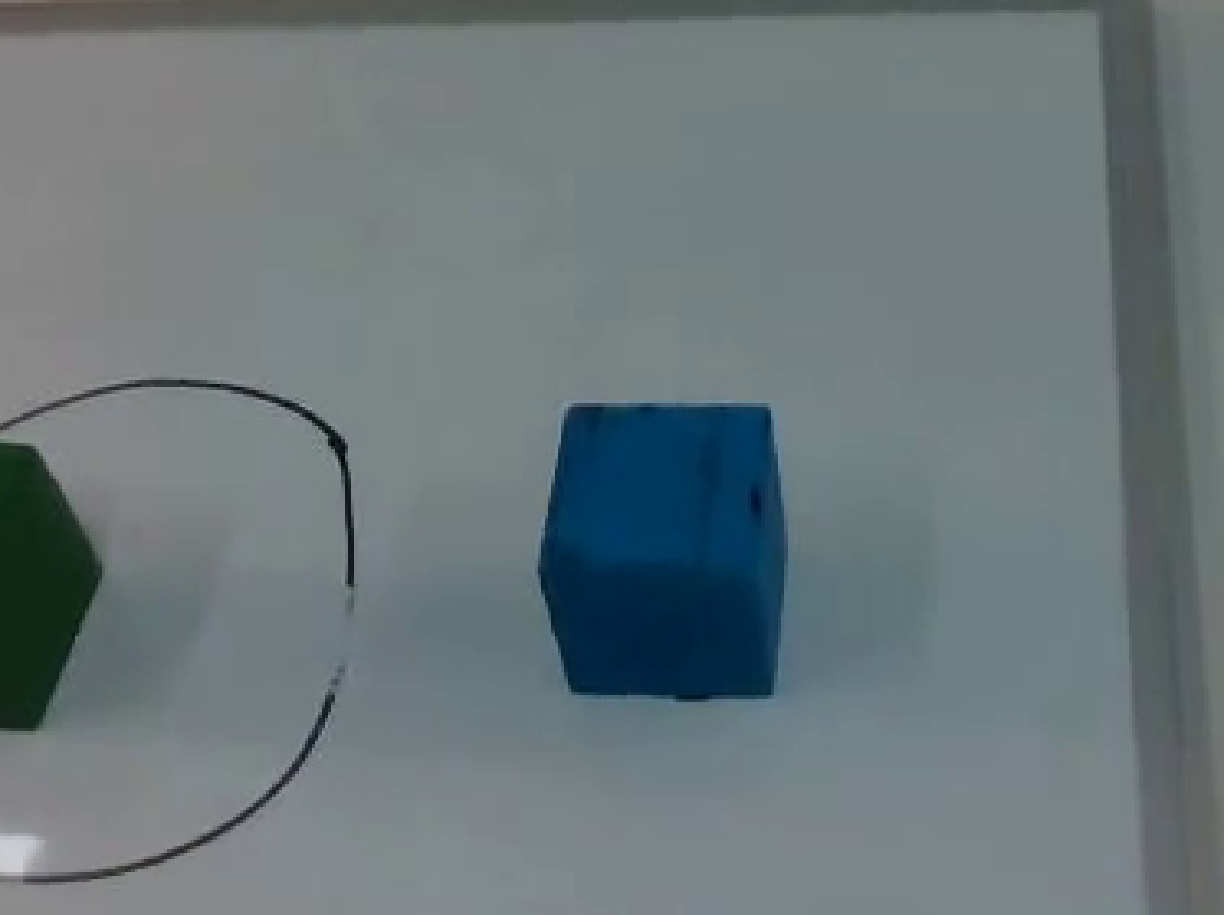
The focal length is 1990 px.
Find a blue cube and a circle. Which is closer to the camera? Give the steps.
Blue cube: pixel (664, 529), depth ≈ 44.1 cm
Circle: pixel (211, 487), depth ≈ 53.1 cm
Compare the depths: 44.1 < 53.1
Answer: blue cube
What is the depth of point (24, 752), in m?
0.480
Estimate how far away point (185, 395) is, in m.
0.554
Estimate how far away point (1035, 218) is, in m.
0.573
